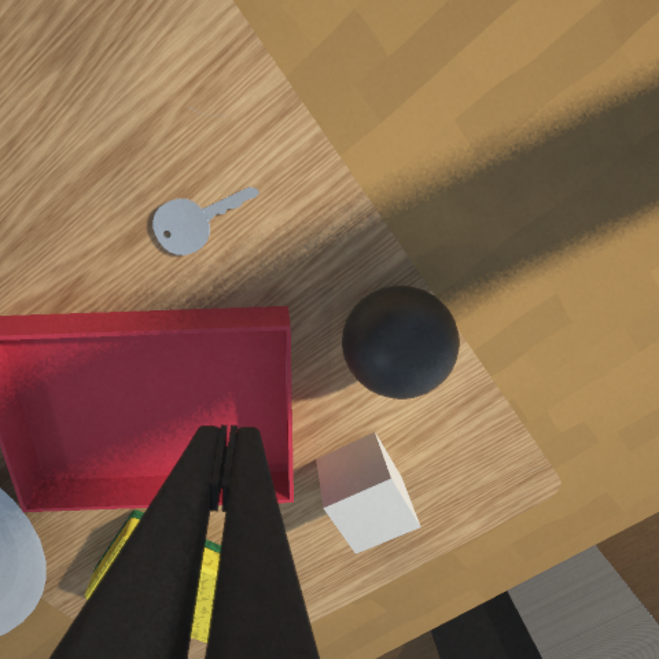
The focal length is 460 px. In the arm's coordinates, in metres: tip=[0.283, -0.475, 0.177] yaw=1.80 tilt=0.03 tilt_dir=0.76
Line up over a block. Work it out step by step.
Block: pixel (365, 493)
Going straight down, the gripper lands at: (245, 301)
Offset right in the picture ≈ 0.069 m
Offset up in the picture ≈ -0.095 m
Picture right, in the arm's axes = (cos(yaw), sin(yaw)) = (cos(1.80), sin(1.80)) = (-0.227, 0.974)
Picture up, in the arm's axes = (-sin(yaw), cos(yaw)) = (-0.974, -0.227)
Move = offset right × picture right + offset up × picture up = 0.069 × (-0.227, 0.974) + (-0.095) × (-0.974, -0.227) = (0.077, 0.089) m
New position = tip + move = (0.283, -0.475) + (0.077, 0.089) = (0.360, -0.386) m
Length of the move = √(0.077² + 0.089²) = 0.118 m
Lined up to begin with (within 0.02 m)? 0.118 ≥ 0.02, so no
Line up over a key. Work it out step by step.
Key: pixel (192, 221)
Going straight down, the gripper lands at: (245, 301)
Offset right in the picture ≈ -0.027 m
Offset up in the picture ≈ 0.043 m
Picture right, in the arm's axes = (cos(yaw), sin(yaw)) = (cos(1.80), sin(1.80)) = (-0.227, 0.974)
Picture up, in the arm's axes = (-sin(yaw), cos(yaw)) = (-0.974, -0.227)
Move = offset right × picture right + offset up × picture up = -0.027 × (-0.227, 0.974) + 0.043 × (-0.974, -0.227) = (-0.036, -0.036) m
New position = tip + move = (0.283, -0.475) + (-0.036, -0.036) = (0.247, -0.511) m
Length of the move = √((-0.036)² + (-0.036)²) = 0.051 m
Lined up to begin with (within 0.02 m)? 0.051 ≥ 0.02, so no
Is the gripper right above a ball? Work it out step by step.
Ball: pixel (400, 342)
Going straight down, the gripper lands at: (245, 301)
Offset right in the picture ≈ 0.071 m
Offset up in the picture ≈ 0.003 m
Picture right, in the arm's axes = (cos(yaw), sin(yaw)) = (cos(1.80), sin(1.80)) = (-0.227, 0.974)
Picture up, in the arm's axes = (-sin(yaw), cos(yaw)) = (-0.974, -0.227)
Move = offset right × picture right + offset up × picture up = 0.071 × (-0.227, 0.974) + 0.003 × (-0.974, -0.227) = (-0.019, 0.068) m
New position = tip + move = (0.283, -0.475) + (-0.019, 0.068) = (0.264, -0.407) m
Length of the move = √((-0.019)² + 0.068²) = 0.071 m
Lined up (within 0.02 m)? 0.071 ≥ 0.02, so no
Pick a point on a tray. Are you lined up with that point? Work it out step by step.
Tray: pixel (129, 397)
Going straight down, the gripper lands at: (245, 301)
Offset right in the picture ≈ -0.067 m
Offset up in the picture ≈ -0.061 m
Picture right, in the arm's axes = (cos(yaw), sin(yaw)) = (cos(1.80), sin(1.80)) = (-0.227, 0.974)
Picture up, in the arm's axes = (-sin(yaw), cos(yaw)) = (-0.974, -0.227)
Move = offset right × picture right + offset up × picture up = -0.067 × (-0.227, 0.974) + (-0.061) × (-0.974, -0.227) = (0.075, -0.051) m
New position = tip + move = (0.283, -0.475) + (0.075, -0.051) = (0.358, -0.526) m
Length of the move = √(0.075² + (-0.051)²) = 0.091 m
Lined up (within 0.02 m)? 0.091 ≥ 0.02, so no
